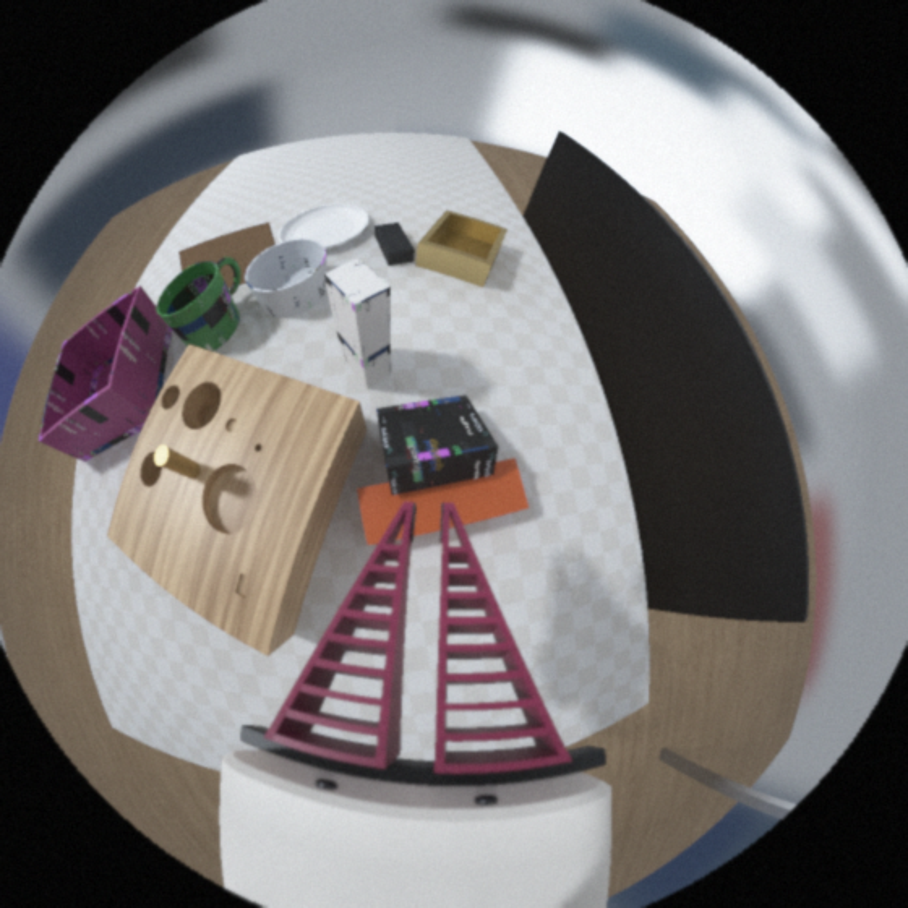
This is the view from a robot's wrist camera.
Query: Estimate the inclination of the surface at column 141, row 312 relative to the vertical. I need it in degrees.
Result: 1
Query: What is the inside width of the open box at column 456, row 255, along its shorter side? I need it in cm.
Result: 7.8
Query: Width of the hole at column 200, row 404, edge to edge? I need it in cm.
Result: 4.5
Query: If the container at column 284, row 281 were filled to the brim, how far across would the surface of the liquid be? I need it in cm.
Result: 9.4
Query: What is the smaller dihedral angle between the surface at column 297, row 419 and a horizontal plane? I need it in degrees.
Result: 0
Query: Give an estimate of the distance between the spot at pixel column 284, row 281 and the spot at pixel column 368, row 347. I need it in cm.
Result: 21.2
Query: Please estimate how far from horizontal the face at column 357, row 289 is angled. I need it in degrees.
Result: 0
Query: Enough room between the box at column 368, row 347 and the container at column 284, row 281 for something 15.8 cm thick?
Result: no
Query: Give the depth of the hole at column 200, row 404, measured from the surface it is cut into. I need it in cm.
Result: 3.5
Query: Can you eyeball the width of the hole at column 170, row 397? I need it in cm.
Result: 2.5
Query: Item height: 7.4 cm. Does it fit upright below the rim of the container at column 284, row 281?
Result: no
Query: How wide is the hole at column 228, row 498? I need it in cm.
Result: 5.3
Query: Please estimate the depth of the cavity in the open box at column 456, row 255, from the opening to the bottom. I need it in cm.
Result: 3.2
